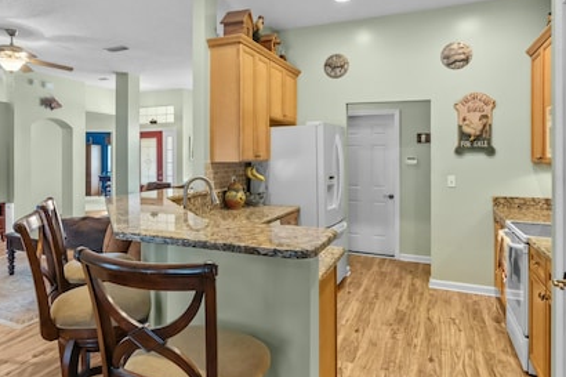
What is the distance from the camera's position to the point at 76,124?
7.49 m

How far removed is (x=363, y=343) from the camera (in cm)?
322

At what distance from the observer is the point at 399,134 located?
5491 millimetres

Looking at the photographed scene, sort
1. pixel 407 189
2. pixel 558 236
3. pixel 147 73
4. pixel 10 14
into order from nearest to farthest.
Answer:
1. pixel 558 236
2. pixel 10 14
3. pixel 407 189
4. pixel 147 73

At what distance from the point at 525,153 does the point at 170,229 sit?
3.77 m

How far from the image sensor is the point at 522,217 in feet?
12.8

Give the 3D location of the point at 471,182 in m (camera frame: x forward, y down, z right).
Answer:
(4.38, -0.08, 1.85)

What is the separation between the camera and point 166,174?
31.2 ft

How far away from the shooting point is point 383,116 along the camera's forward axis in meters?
5.60

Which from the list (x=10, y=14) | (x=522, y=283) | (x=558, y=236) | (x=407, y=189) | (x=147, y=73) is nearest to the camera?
(x=558, y=236)

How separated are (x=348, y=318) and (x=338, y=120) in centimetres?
215

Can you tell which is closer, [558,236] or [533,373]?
[558,236]

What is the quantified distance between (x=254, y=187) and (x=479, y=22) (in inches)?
109

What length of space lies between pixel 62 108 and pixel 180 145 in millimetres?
2602

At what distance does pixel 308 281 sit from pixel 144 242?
0.73 m

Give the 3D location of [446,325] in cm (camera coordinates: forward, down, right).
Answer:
(362, 109, 129)

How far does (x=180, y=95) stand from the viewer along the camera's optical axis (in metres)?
8.93

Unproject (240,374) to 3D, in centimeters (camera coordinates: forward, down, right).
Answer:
(132, 57, -14)

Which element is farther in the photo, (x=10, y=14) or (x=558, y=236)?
(x=10, y=14)

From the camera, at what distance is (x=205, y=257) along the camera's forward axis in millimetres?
1697

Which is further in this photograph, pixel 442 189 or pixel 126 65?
pixel 126 65

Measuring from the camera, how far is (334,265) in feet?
6.42

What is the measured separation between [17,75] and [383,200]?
6186 millimetres
